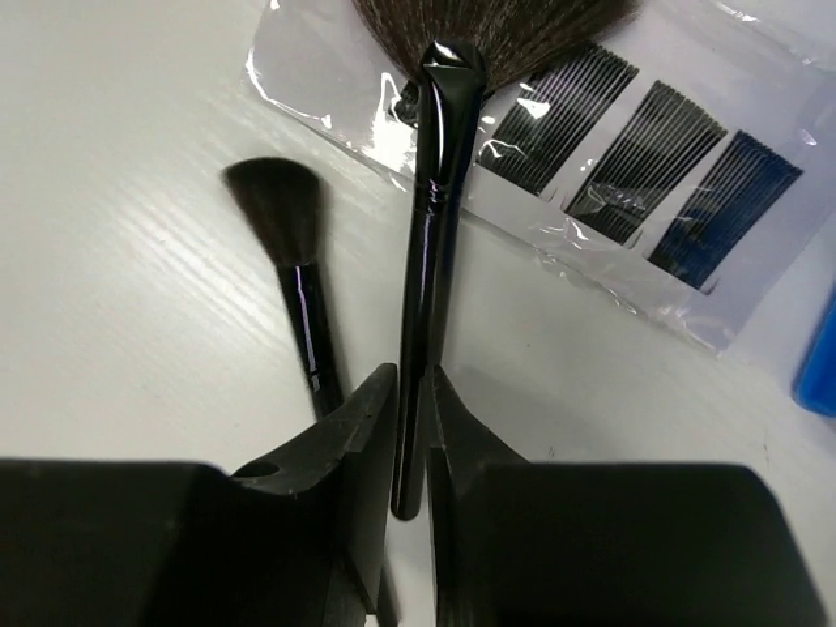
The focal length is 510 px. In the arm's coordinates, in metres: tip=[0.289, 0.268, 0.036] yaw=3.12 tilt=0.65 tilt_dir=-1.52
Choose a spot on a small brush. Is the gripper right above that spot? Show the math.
Small brush: pixel (298, 274)
Going straight down, the gripper lands at: (412, 363)
Gap right in the picture ≈ -0.036 m
Gap up in the picture ≈ 0.027 m
Picture right, in the arm's axes = (cos(yaw), sin(yaw)) = (cos(3.12), sin(3.12)) = (-1.000, 0.022)
Picture up, in the arm's axes = (-sin(yaw), cos(yaw)) = (-0.022, -1.000)
Move = gap right × picture right + gap up × picture up = -0.036 × (-1.000, 0.022) + 0.027 × (-0.022, -1.000) = (0.035, -0.028) m
Target = tip + move = (0.289, 0.268) + (0.035, -0.028) = (0.324, 0.240) m
Length of the move = √(0.035² + (-0.028)²) = 0.045 m
Lined up (within 0.02 m)? 0.045 ≥ 0.02, so no
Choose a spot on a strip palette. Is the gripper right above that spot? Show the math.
Strip palette: pixel (627, 131)
Going straight down, the gripper lands at: (412, 363)
Gap right in the picture ≈ 0.062 m
Gap up in the picture ≈ 0.069 m
Picture right, in the arm's axes = (cos(yaw), sin(yaw)) = (cos(3.12), sin(3.12)) = (-1.000, 0.022)
Picture up, in the arm's axes = (-sin(yaw), cos(yaw)) = (-0.022, -1.000)
Move = gap right × picture right + gap up × picture up = 0.062 × (-1.000, 0.022) + 0.069 × (-0.022, -1.000) = (-0.064, -0.068) m
Target = tip + move = (0.289, 0.268) + (-0.064, -0.068) = (0.225, 0.200) m
Length of the move = √((-0.064)² + (-0.068)²) = 0.093 m
Lined up (within 0.02 m)? 0.093 ≥ 0.02, so no
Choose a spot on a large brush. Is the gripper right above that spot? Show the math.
Large brush: pixel (427, 235)
Going straight down, the gripper lands at: (412, 363)
Gap right in the picture ≈ 0.004 m
Gap up in the picture ≈ 0.039 m
Picture right, in the arm's axes = (cos(yaw), sin(yaw)) = (cos(3.12), sin(3.12)) = (-1.000, 0.022)
Picture up, in the arm's axes = (-sin(yaw), cos(yaw)) = (-0.022, -1.000)
Move = gap right × picture right + gap up × picture up = 0.004 × (-1.000, 0.022) + 0.039 × (-0.022, -1.000) = (-0.005, -0.039) m
Target = tip + move = (0.289, 0.268) + (-0.005, -0.039) = (0.284, 0.229) m
Length of the move = √((-0.005)² + (-0.039)²) = 0.039 m
Lined up (within 0.02 m)? 0.039 ≥ 0.02, so no
